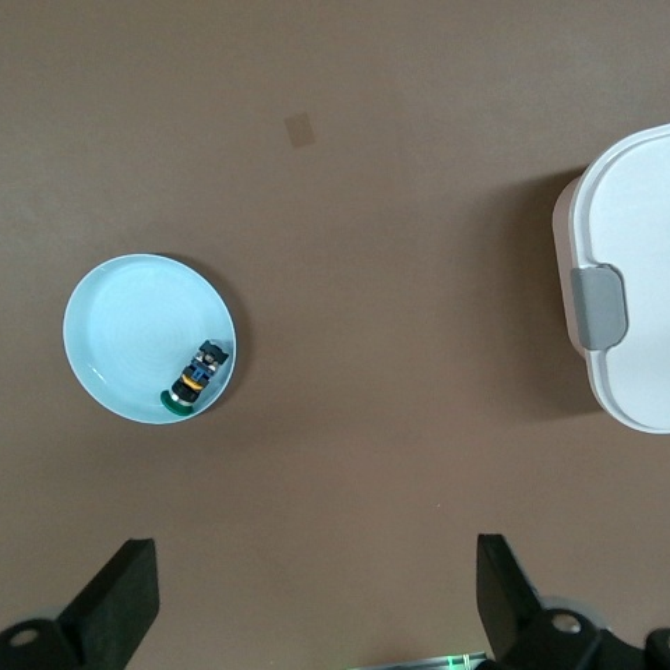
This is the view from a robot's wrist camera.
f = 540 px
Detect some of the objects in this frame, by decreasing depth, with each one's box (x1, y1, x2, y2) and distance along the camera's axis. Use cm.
light blue plate: [63, 254, 236, 424], 58.5 cm
small toy figure: [161, 341, 229, 416], 55.8 cm

